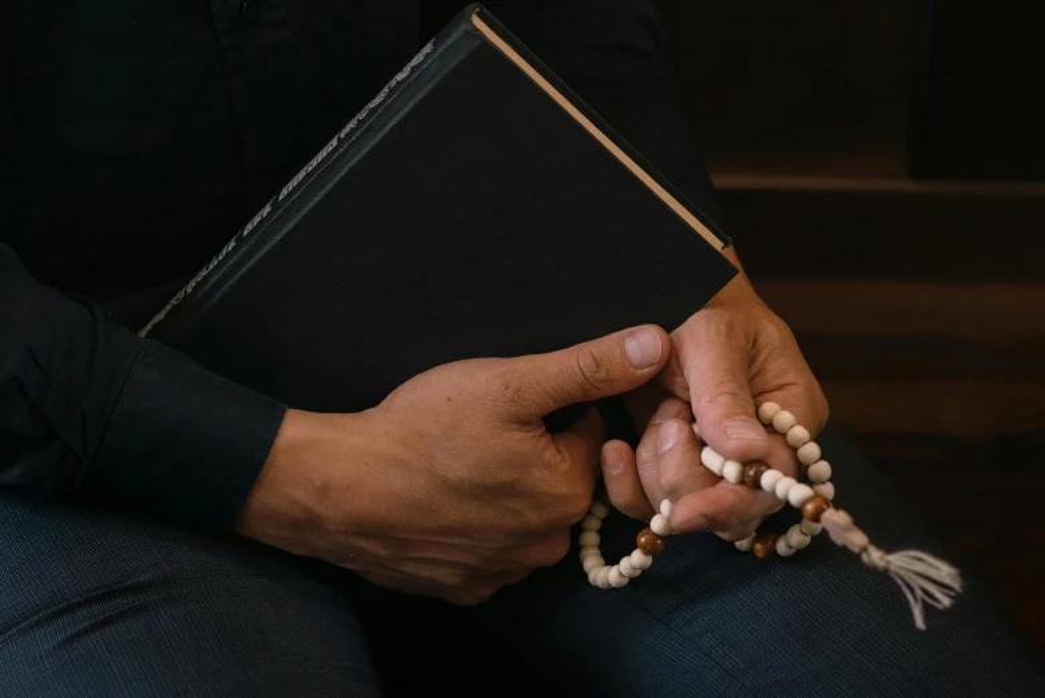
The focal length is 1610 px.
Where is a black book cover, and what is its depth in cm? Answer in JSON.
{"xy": [446, 238], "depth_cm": 68.1}
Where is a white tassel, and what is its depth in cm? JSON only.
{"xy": [900, 567], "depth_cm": 58.7}
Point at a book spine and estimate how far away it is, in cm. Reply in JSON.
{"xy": [309, 182], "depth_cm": 67.7}
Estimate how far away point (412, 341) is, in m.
0.712
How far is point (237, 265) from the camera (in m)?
0.695
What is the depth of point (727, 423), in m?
0.655
